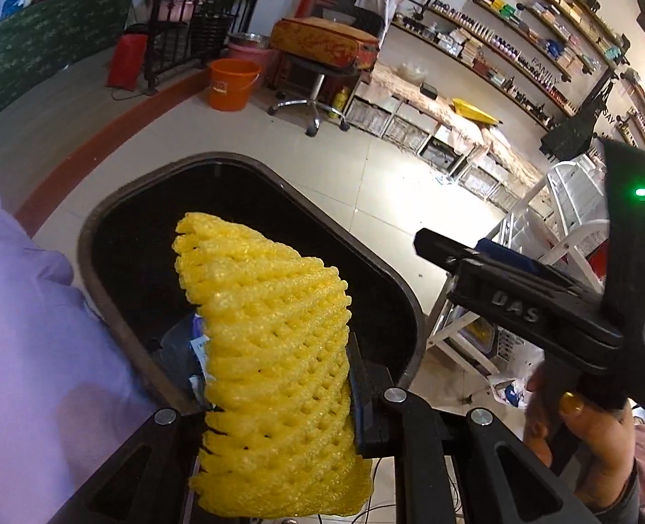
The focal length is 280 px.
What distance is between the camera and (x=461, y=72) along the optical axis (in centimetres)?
140.8

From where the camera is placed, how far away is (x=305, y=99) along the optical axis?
5.174ft

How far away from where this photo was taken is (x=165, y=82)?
1.149 metres

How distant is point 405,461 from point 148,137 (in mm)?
1486

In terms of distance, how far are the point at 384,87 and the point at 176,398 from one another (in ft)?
5.829

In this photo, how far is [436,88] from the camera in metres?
1.566

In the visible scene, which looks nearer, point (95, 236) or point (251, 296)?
point (251, 296)

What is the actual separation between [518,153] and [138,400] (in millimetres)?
2374

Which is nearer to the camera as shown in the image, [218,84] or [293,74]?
[218,84]

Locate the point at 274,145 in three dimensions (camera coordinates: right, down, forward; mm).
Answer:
(-238, -581, 1310)

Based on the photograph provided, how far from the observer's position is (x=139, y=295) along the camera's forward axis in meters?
0.292

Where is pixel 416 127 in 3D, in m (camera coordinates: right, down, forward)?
(0.596, -0.866, 1.593)

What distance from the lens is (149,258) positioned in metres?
0.279

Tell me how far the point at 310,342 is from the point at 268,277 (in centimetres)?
2.2

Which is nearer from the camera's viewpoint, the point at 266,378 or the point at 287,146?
the point at 266,378

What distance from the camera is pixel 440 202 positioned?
5.034ft

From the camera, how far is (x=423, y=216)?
139.1cm

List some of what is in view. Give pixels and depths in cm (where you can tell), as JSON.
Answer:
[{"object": "dark brown trash bin", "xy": [251, 164], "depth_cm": 27.7}, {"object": "yellow foam fruit net", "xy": [269, 357]}]
